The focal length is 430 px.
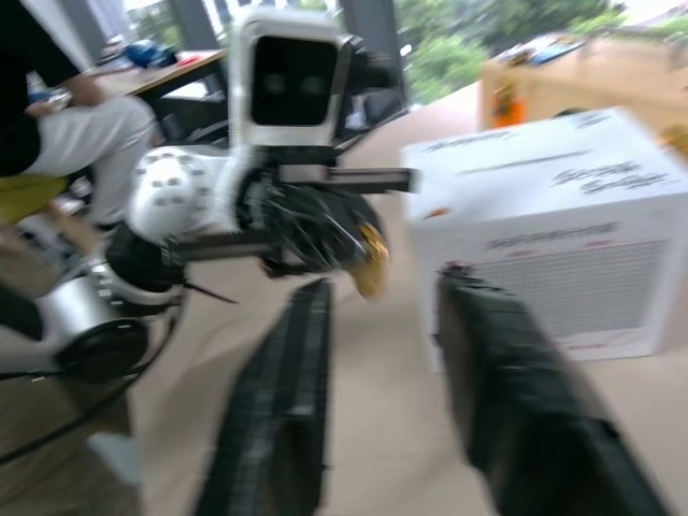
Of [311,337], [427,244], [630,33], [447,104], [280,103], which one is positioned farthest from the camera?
[447,104]

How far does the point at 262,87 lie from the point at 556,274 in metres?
0.211

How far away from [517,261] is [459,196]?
0.055m

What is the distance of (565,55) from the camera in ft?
1.498

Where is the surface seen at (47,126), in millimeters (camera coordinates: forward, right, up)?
(974, -675, 307)

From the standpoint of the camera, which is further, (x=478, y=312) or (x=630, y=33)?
(x=630, y=33)

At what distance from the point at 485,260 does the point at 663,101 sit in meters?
0.228

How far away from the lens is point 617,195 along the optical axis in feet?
0.788

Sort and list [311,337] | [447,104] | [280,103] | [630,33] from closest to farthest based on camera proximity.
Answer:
1. [311,337]
2. [280,103]
3. [630,33]
4. [447,104]

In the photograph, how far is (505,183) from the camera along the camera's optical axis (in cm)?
27.2

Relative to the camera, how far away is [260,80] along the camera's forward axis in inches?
7.26

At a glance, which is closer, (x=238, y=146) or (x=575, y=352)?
(x=238, y=146)

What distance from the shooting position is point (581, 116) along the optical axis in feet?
1.025

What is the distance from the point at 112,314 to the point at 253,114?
7.75 inches

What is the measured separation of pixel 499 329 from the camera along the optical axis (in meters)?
0.071

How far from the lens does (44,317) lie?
297 millimetres

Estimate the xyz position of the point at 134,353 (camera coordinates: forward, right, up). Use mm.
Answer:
(324, -156, -74)

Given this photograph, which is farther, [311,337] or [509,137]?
[509,137]

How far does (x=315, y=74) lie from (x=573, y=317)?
0.774ft

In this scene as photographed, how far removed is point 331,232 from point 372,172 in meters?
0.063

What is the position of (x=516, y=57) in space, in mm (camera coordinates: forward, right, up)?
(478, 204, 229)

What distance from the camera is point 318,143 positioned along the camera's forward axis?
0.698ft

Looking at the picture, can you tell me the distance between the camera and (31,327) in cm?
28.6
